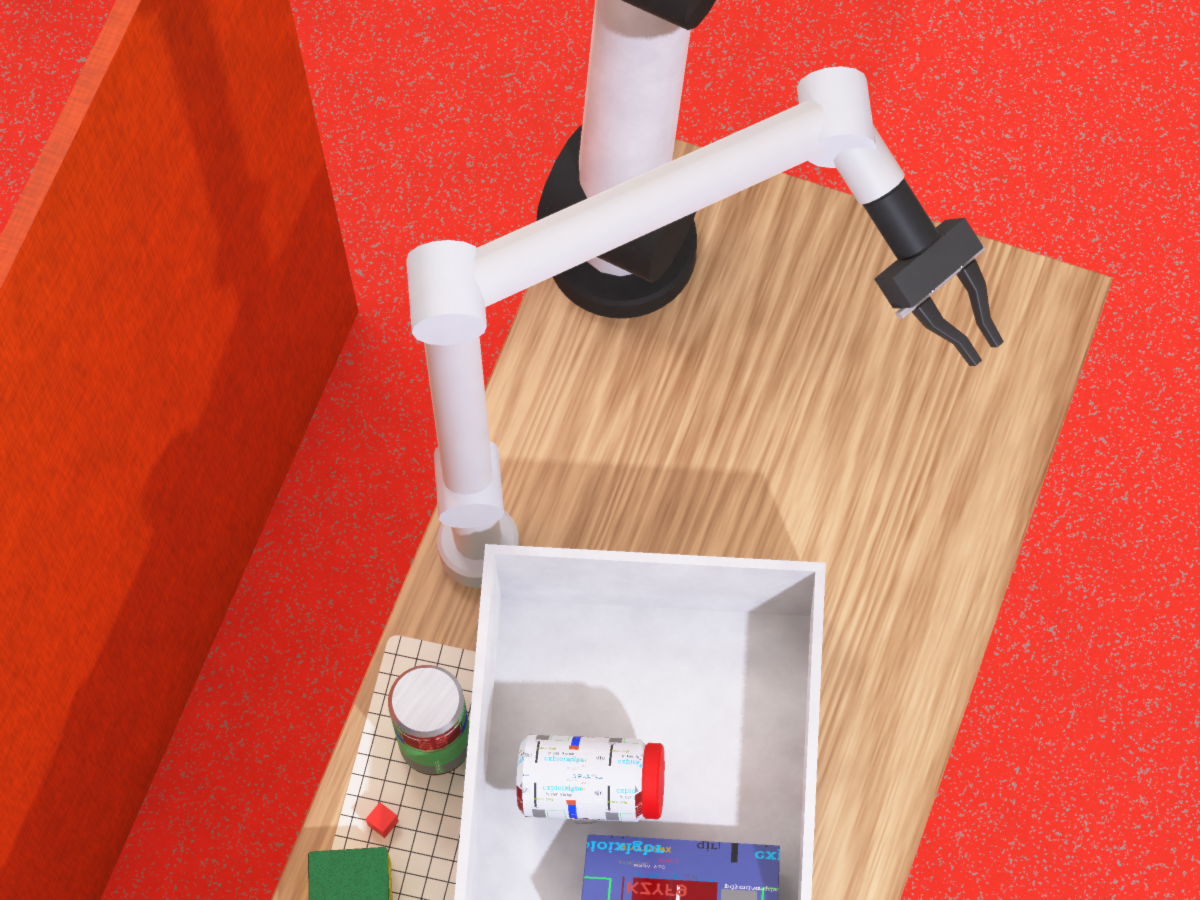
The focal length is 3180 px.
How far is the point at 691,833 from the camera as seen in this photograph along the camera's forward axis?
2.818 metres

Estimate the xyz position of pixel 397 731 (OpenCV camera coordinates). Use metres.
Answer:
(-0.176, 0.245, 2.765)

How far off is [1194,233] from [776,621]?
1.167 m

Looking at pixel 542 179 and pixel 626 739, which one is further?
pixel 542 179

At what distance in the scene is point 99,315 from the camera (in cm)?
289.6

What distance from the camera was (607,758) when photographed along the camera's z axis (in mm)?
2739

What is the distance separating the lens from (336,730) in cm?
361.6

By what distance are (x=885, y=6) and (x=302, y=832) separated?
156.8 centimetres

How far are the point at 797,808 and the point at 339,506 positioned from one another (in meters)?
1.048

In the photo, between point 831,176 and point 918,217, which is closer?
point 918,217

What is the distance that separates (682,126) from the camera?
3903 millimetres

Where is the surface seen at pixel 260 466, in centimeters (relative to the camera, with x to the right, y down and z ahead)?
(-38.6, 1.9, 361.1)

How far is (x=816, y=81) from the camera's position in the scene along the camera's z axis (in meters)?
2.545

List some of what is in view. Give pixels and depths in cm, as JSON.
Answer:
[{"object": "block", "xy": [382, 820], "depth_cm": 281.2}, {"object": "can", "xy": [429, 719], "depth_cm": 274.0}]

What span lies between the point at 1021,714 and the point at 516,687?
0.920 metres

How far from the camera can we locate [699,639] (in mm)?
2888

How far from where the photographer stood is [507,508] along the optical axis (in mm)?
2946

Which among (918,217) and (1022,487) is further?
(1022,487)
